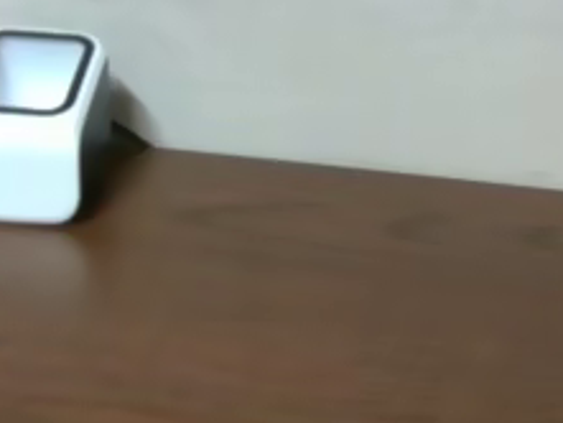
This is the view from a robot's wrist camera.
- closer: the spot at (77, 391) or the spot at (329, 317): spot at (77, 391)
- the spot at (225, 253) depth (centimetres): 49.5
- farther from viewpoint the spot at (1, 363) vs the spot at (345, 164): spot at (345, 164)
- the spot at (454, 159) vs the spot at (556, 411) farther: spot at (454, 159)
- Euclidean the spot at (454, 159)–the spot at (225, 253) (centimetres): 20.1
